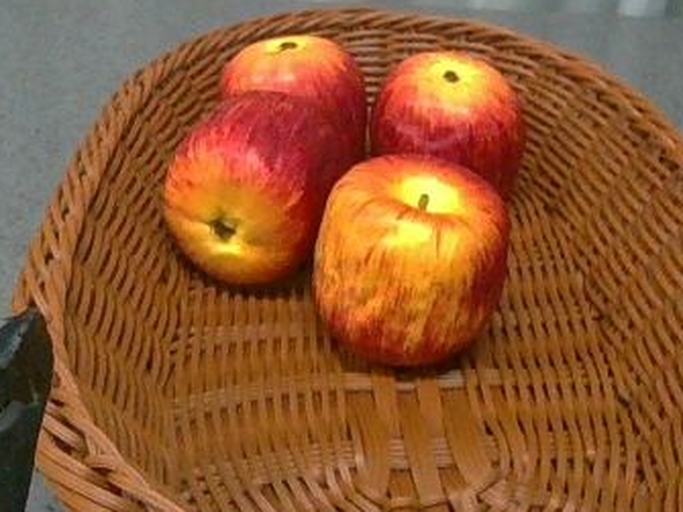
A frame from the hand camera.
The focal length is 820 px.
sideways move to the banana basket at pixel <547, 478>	Right by 6.5 centimeters.
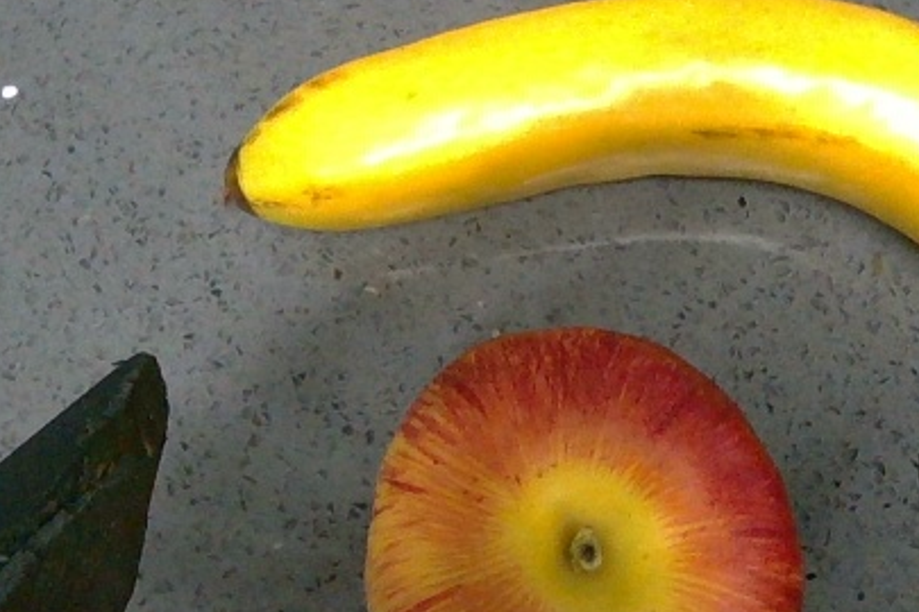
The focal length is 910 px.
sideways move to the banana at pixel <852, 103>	Right by 7.1 centimeters.
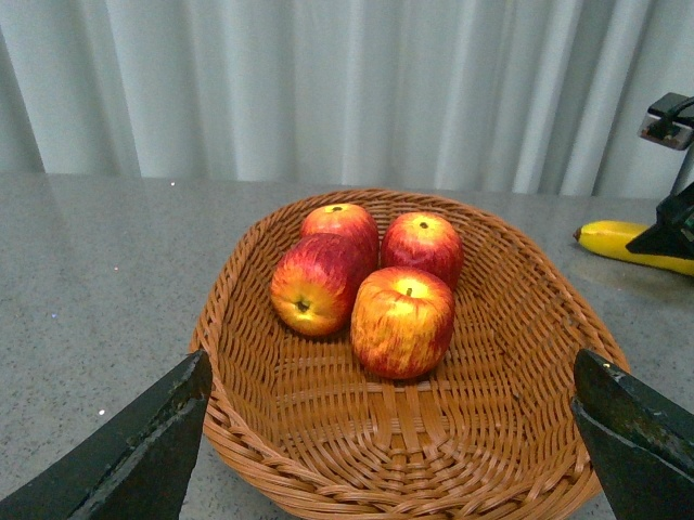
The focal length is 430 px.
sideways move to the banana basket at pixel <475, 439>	Right by 6.5 centimeters.
